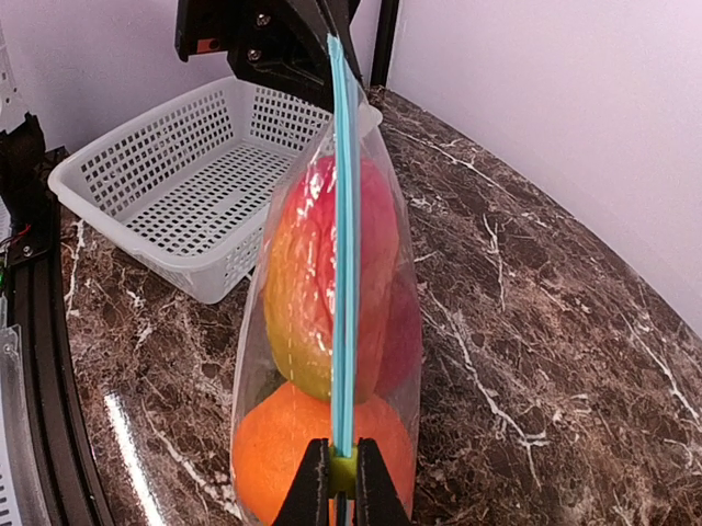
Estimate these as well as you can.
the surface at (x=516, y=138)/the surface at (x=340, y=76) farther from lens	the surface at (x=516, y=138)
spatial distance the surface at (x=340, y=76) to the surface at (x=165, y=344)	0.289 metres
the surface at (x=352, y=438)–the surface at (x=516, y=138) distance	0.676 metres
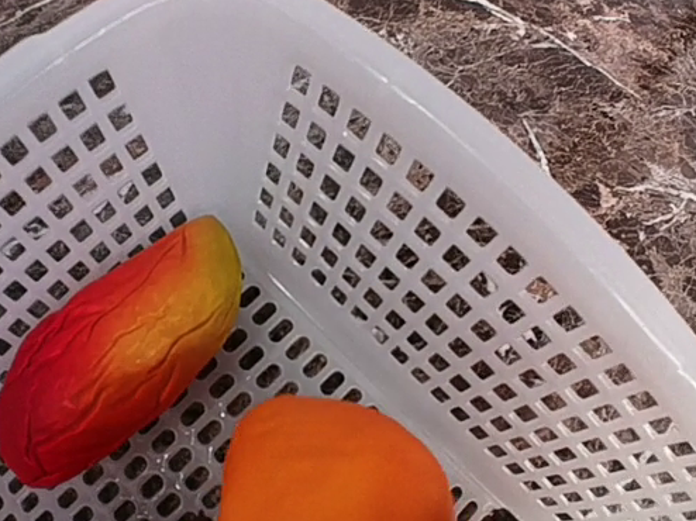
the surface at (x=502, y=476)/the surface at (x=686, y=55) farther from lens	the surface at (x=686, y=55)
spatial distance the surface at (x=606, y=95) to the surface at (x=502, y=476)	0.238 metres
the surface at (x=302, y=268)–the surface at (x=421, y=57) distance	0.149 metres
